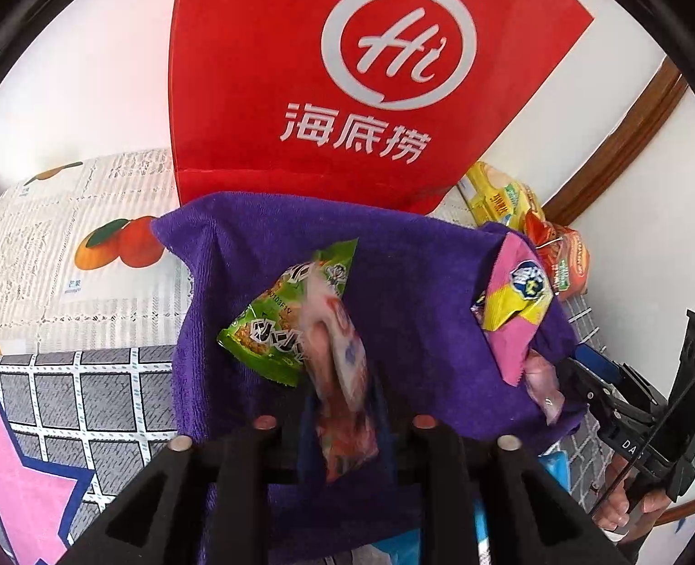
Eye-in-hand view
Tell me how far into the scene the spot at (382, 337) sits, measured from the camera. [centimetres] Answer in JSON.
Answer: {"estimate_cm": 19.0}
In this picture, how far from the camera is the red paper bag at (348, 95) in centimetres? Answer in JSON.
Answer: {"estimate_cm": 13.0}
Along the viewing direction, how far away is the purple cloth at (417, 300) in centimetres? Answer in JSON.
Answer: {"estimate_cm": 21.7}
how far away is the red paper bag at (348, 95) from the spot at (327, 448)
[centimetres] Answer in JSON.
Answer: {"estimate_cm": 17.5}
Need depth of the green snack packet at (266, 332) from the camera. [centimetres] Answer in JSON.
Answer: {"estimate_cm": 13.4}
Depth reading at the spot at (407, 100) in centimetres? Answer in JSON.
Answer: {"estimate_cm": 13.6}
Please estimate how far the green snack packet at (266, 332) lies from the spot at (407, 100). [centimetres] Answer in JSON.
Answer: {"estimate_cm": 15.2}
